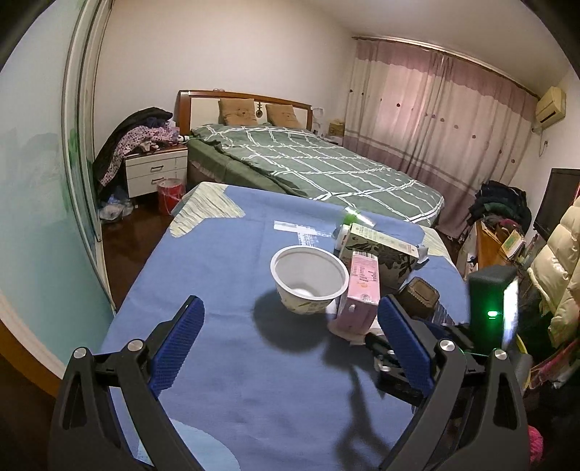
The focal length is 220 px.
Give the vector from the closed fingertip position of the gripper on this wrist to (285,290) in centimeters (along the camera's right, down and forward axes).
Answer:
(-0.2, 2.0, 10.2)

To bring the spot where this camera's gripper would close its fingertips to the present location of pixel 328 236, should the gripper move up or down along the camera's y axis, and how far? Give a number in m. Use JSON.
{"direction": "up", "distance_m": 0.039}

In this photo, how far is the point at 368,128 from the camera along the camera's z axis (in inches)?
116.87

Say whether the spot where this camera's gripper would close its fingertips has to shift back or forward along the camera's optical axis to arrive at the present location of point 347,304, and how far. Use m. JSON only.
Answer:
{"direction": "forward", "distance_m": 0.092}

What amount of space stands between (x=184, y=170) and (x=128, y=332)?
1913 mm

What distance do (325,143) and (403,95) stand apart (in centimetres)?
147.9

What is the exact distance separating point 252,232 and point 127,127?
1.828 metres

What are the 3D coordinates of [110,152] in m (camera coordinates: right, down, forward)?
(-1.502, -0.729, 1.329)

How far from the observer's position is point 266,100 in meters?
2.340

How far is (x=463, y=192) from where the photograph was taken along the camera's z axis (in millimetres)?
2203

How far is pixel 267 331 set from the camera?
238 mm

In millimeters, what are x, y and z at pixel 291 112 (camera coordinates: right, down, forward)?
(53, -1628, 2545)

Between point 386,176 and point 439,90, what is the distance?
1892mm

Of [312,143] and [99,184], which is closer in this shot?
[99,184]

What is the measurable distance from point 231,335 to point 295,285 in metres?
0.115

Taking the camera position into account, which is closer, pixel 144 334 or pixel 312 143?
pixel 144 334

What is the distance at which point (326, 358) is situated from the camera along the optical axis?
0.724ft

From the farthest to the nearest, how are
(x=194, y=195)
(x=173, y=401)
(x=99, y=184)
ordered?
(x=99, y=184) > (x=194, y=195) > (x=173, y=401)

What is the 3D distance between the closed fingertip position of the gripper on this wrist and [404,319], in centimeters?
6.9

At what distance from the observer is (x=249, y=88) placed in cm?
214.2

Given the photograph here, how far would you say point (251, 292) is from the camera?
28.3 cm

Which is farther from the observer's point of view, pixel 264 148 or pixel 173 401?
pixel 264 148

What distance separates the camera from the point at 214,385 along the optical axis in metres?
0.171

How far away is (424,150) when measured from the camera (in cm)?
248.3

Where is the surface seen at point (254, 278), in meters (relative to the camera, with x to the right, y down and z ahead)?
(-0.047, 0.055, 0.304)

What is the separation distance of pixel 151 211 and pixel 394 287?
1.950 meters

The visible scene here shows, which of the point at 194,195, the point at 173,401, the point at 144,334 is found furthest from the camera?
the point at 194,195
